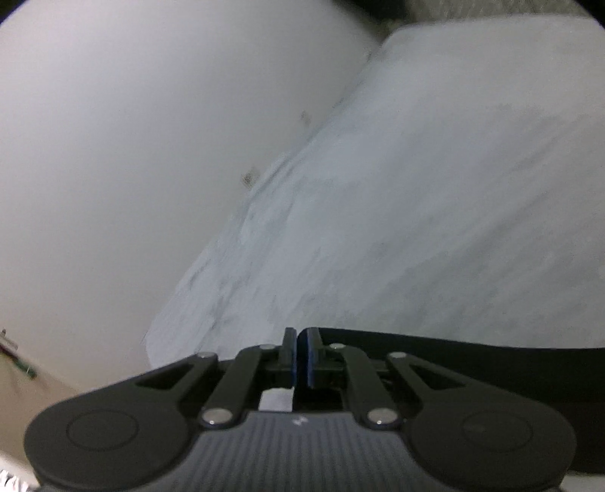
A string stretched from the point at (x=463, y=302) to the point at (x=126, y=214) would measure 121.8 cm.
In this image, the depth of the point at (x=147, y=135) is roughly 101.9 cm.
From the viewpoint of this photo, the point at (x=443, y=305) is 29.7 cm away.
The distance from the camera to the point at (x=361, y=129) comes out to 64.2 cm.
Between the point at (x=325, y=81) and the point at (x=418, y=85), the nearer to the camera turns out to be the point at (x=418, y=85).
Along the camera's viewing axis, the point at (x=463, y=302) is 28.2 cm out.
